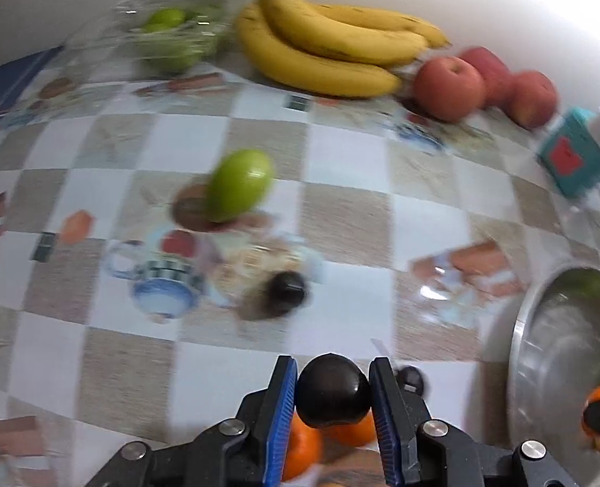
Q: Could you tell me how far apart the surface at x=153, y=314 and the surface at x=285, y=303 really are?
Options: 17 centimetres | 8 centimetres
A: 8 centimetres
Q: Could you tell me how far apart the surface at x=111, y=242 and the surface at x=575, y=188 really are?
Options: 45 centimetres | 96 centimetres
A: 45 centimetres
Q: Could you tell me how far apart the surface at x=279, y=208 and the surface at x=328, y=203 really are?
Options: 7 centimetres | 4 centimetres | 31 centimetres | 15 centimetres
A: 4 centimetres
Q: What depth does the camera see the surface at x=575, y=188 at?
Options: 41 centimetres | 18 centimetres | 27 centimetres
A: 27 centimetres
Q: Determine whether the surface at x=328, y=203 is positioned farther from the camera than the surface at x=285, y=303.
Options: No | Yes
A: Yes
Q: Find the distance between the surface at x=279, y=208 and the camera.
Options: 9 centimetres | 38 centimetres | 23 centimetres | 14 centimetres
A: 23 centimetres
